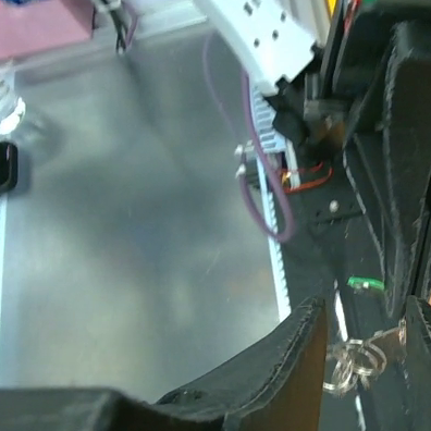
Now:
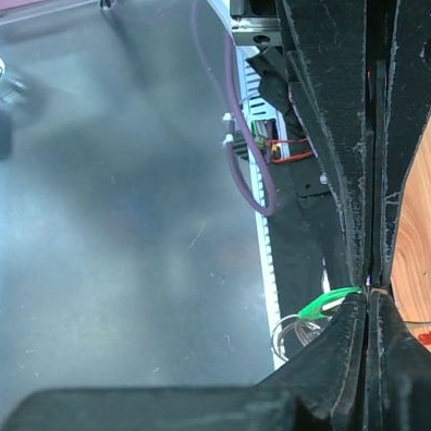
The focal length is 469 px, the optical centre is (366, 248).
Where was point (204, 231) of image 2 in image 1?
[218, 258]
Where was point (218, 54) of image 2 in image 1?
[232, 93]
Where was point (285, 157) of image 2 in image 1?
[296, 186]
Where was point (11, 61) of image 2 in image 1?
[31, 102]
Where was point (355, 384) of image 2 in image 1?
on the gripper
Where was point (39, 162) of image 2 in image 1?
[58, 196]
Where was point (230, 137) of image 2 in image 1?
[242, 169]
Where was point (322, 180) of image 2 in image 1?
[331, 207]
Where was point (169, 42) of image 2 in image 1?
[181, 82]
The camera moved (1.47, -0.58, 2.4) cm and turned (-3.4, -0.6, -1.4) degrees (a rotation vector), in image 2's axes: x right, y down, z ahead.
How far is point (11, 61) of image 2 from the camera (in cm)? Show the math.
Same point in image 1: (31, 102)
Lens distortion: too large to triangulate
Depth by eye ≈ 62.2 cm
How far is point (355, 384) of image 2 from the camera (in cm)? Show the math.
Same point in image 1: it moves with the camera, so can't triangulate
Depth by eye ≈ 8.3 cm
